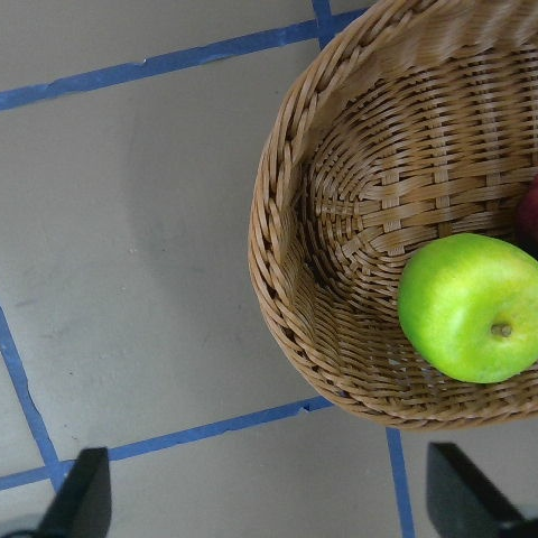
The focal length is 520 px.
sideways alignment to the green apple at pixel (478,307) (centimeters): 11.9 to the right
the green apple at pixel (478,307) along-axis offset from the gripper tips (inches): 4.6
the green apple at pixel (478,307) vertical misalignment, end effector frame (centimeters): 2.5 up
